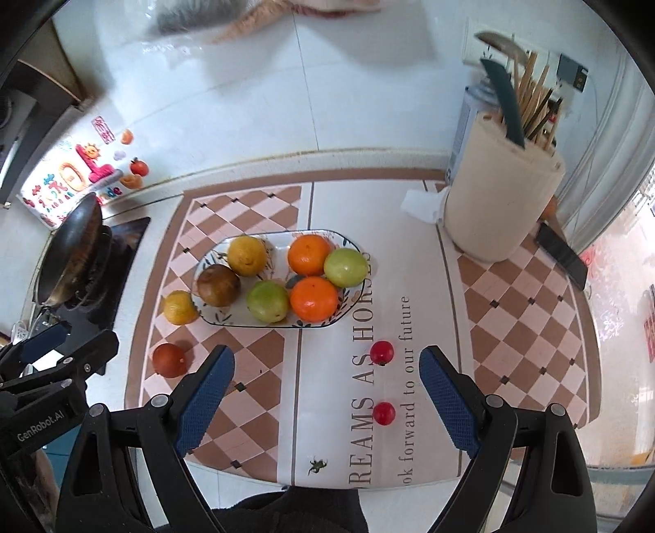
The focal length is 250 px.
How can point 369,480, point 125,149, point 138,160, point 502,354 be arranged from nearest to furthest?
point 369,480, point 502,354, point 125,149, point 138,160

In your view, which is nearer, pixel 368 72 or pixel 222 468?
pixel 222 468

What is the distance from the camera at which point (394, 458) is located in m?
0.257

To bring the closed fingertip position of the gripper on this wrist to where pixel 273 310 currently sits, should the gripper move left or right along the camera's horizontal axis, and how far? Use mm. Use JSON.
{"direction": "left", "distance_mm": 68}

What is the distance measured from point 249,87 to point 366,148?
0.256 meters

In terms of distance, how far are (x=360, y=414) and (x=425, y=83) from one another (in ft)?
1.708

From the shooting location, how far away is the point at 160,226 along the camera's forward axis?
0.498 m

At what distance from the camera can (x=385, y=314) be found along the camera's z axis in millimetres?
350

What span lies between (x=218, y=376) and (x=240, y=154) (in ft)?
1.637

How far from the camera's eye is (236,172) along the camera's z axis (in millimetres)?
497

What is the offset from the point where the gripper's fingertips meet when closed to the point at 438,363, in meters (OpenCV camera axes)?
(0.045, -0.002, -0.038)

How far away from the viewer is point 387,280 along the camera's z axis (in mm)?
372

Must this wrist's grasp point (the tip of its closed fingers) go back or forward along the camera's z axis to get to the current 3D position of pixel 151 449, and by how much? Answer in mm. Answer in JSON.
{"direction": "back", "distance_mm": 83}

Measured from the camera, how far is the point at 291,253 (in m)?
0.353

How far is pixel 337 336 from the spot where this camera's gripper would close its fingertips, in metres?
0.219

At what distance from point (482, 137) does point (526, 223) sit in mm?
139

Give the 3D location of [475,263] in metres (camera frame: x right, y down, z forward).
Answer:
(0.247, -0.026, 0.366)

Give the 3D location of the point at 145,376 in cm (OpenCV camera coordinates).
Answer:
(-31.8, 17.3, 34.0)

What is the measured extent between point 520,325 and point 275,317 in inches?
14.72

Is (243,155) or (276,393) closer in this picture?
(276,393)

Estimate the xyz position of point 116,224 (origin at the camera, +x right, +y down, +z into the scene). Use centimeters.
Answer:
(-62.1, -16.1, 54.7)

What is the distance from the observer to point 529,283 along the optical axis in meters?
0.334

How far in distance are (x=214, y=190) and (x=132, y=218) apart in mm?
283

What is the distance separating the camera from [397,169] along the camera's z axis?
0.479 m

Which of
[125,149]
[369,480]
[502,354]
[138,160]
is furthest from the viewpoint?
[138,160]

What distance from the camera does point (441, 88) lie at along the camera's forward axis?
310 mm

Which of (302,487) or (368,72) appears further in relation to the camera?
(368,72)
